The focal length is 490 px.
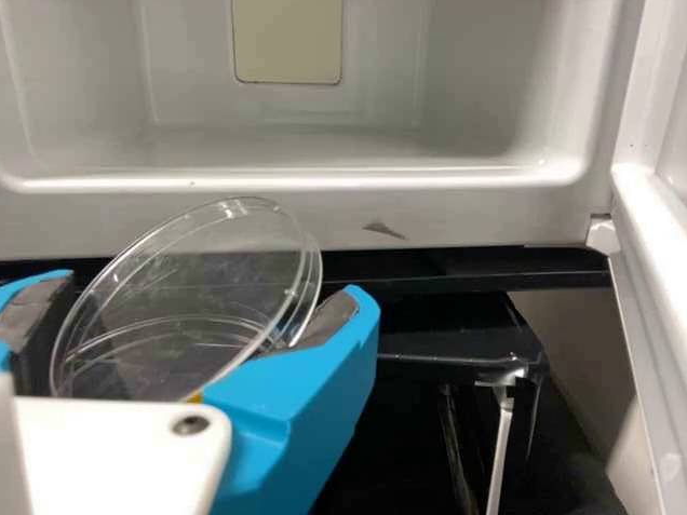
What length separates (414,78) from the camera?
0.479 metres

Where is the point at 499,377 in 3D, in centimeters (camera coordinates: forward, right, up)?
(22.2, 7.1, -5.5)

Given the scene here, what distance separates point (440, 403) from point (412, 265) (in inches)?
9.37

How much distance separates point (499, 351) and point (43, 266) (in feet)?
0.722

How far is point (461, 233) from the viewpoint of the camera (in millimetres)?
247

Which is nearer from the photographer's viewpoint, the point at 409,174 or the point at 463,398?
the point at 409,174

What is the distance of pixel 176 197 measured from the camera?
0.715ft

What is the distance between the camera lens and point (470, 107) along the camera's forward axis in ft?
1.236

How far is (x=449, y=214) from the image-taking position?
0.242 meters

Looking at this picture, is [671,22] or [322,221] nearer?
[671,22]

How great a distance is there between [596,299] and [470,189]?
16.0cm

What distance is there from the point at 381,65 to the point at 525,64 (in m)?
0.207

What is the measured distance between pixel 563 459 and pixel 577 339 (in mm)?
91

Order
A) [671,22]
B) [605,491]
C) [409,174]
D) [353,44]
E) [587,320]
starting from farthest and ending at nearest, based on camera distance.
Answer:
[353,44] > [587,320] > [605,491] > [409,174] > [671,22]

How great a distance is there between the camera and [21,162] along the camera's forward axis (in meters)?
0.213

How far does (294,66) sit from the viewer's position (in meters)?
0.465

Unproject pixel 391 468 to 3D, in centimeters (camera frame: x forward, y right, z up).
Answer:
(36.4, 3.6, -15.7)

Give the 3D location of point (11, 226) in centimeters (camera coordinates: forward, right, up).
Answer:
(21.2, -14.5, 1.4)

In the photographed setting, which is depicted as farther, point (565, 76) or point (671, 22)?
point (565, 76)

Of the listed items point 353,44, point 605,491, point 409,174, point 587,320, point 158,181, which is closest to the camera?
point 158,181

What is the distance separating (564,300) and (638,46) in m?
0.230

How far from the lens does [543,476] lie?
0.300 m

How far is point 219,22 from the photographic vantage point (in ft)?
1.447
